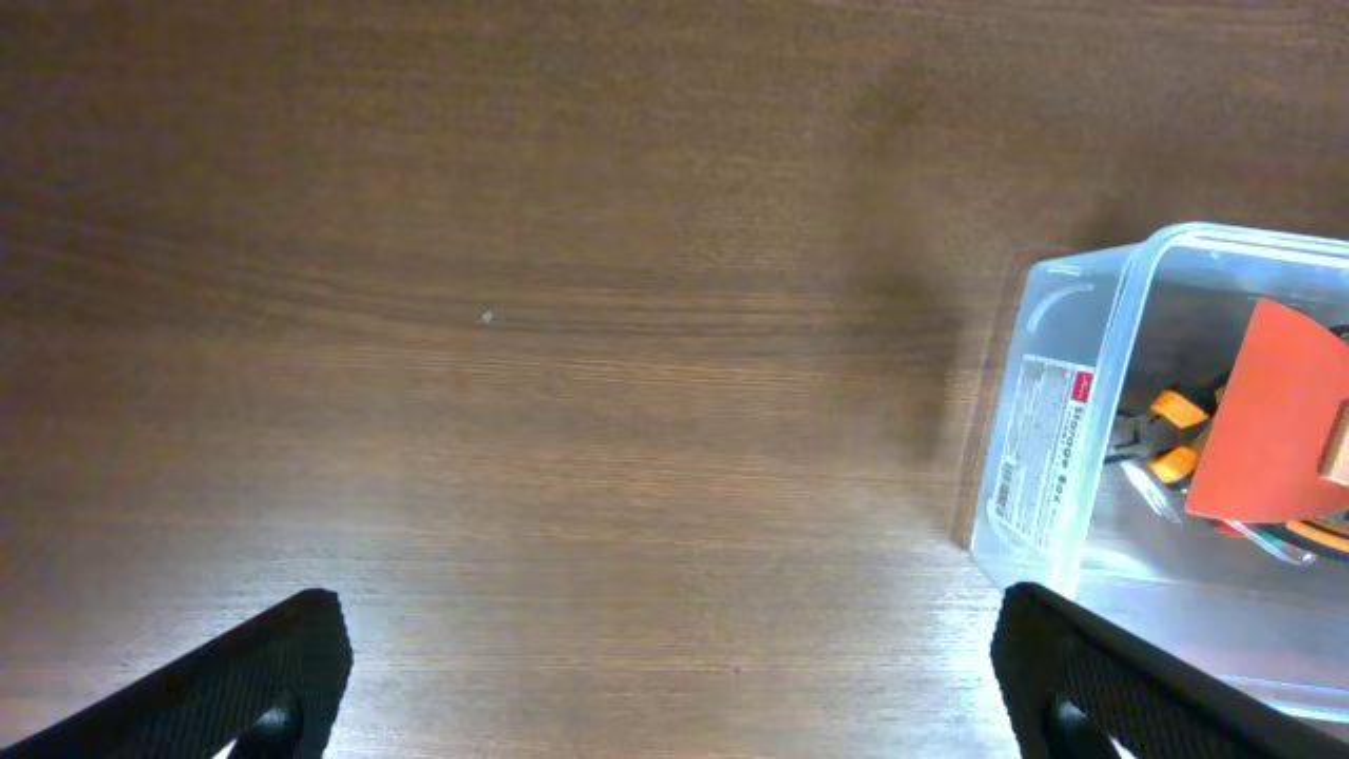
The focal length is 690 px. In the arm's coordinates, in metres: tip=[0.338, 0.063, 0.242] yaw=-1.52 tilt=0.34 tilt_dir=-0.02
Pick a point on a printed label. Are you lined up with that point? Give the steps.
Printed label: at (1050, 393)
Going straight down, the gripper lands at: (662, 387)
Offset right in the image: about 0.168 m
Offset up in the image: about 0.008 m
Image right, in the arm's axes = (cos(yaw), sin(yaw)) = (cos(-1.52), sin(-1.52)) = (0.051, -0.999)
Image up, in the arm's axes = (-sin(yaw), cos(yaw)) = (0.999, 0.051)
Move = offset right * image right + offset up * image up = 0.168 * (0.051, -0.999) + 0.008 * (0.999, 0.051) = (0.017, -0.167) m
Target = tip + move = (0.338, 0.063) + (0.017, -0.167) = (0.355, -0.104) m
Distance to move = sqrt(0.017^2 + (-0.167)^2) = 0.168 m
Lined up (within 0.02 m)? 0.168 >= 0.02, so no
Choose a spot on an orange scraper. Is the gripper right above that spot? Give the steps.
Orange scraper: at (1276, 450)
Going straight down, the gripper lands at: (662, 387)
Offset right in the image: about 0.270 m
Offset up in the image: about -0.017 m
Image right, in the arm's axes = (cos(yaw), sin(yaw)) = (cos(-1.52), sin(-1.52)) = (0.051, -0.999)
Image up, in the arm's axes = (-sin(yaw), cos(yaw)) = (0.999, 0.051)
Move = offset right * image right + offset up * image up = 0.270 * (0.051, -0.999) + (-0.017) * (0.999, 0.051) = (-0.003, -0.271) m
Target = tip + move = (0.338, 0.063) + (-0.003, -0.271) = (0.335, -0.208) m
Distance to move = sqrt((-0.003)^2 + (-0.271)^2) = 0.271 m
Lined up (within 0.02 m)? 0.271 >= 0.02, so no
